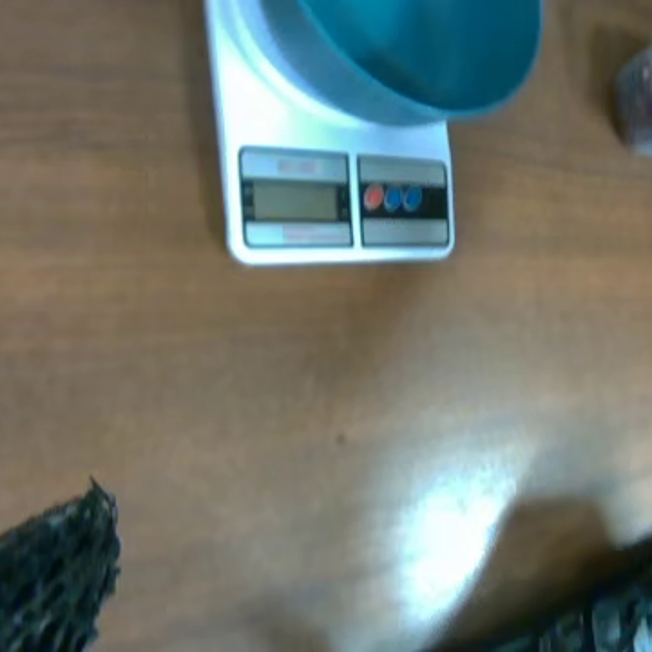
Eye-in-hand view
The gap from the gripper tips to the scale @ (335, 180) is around 285 millimetres.
